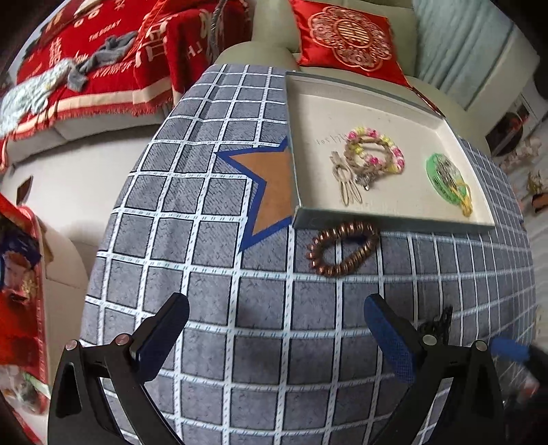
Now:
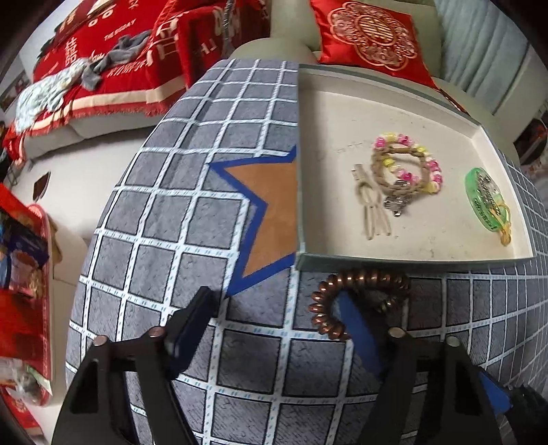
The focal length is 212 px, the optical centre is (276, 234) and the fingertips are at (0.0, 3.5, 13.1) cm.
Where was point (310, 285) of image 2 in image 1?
[304, 238]
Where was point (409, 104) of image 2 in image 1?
[378, 103]
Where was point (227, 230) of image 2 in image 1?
[237, 202]
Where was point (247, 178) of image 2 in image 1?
[249, 163]
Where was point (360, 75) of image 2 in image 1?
[336, 81]
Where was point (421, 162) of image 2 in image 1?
[386, 149]
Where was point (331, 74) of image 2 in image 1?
[312, 80]
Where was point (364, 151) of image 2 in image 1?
[339, 141]
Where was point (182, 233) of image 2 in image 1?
[199, 206]
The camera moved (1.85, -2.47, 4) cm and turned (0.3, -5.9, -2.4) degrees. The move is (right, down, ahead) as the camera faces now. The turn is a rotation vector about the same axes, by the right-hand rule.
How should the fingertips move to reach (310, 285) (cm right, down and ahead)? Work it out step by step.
Match in image 1: (304, 238)
Lens distortion: small
Corrected for the turn = (304, 238) rotated by (-0.3, 5.9, 2.4) degrees = (326, 241)
Parallax in y = 241 - 285 = -44 px
Pixels from centre = 241 - 234 = 7 px
Depth = (focal length · move down - pixels from centre · move ahead) / parallax = (212 · (-2.47) - 7 · 4) / (-44) = (-523.64 - 28) / (-44) = -551.64 / (-44) = 12.5 cm
Right of the camera = (x - centre x) · depth / focal length = (310 - 276) · 12.5 / 212 = 2.0 cm
Down from the camera = (y - centre y) · depth / focal length = (285 - 234) · 12.5 / 212 = 3.0 cm
From the fingertips = (right, down, depth) - fingertips = (2.0, 3.0, 12.5) - (0.0, 3.5, 13.1) = (2.0, -0.5, -0.6) cm
If I closed now, would that point be between the fingertips? maybe
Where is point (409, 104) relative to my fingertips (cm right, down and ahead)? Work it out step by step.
Match in image 1: (378, 103)
Lens distortion: too large to triangulate
Depth ≈ 19.0 cm
Right of the camera ≈ 16.8 cm
Down from the camera ≈ -16.3 cm
From the fingertips = (right, down, depth) - fingertips = (16.8, -16.3, 19.0) - (0.0, 3.5, 13.1) = (16.8, -19.8, 5.9) cm
If I closed now, would that point be between the fingertips? no
